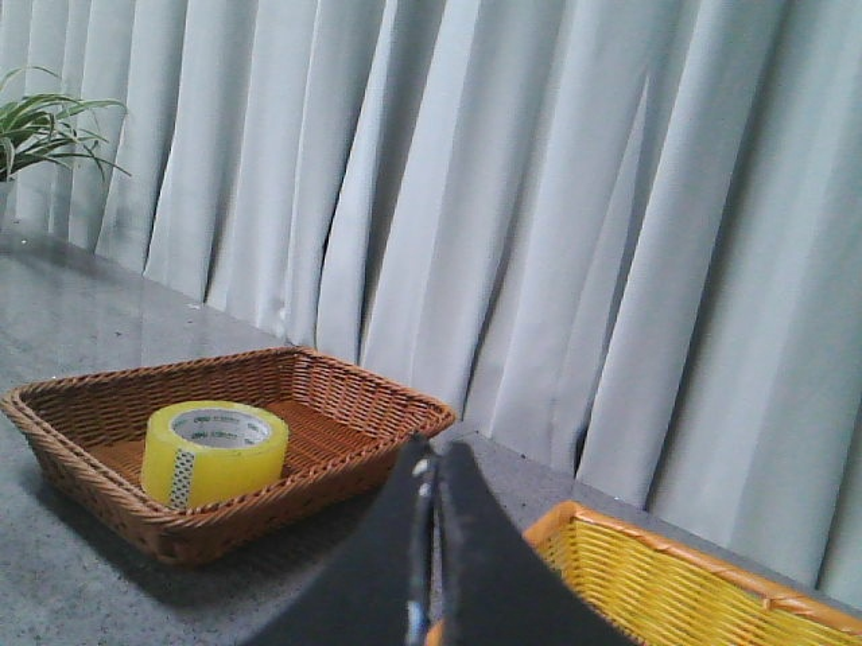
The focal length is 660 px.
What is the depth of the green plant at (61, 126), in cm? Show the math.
True size ≈ 13.1 cm
Endpoints: (61, 93), (63, 164)
Apparent size = √((63 − 61)² + (164 − 93)²) = 71 px
Distance from the camera = focal length × true size / apparent size = 660 × 13.1 / 71 = 121.8 cm
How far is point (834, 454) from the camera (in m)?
0.593
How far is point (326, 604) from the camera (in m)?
0.068
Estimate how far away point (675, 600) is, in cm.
47.0
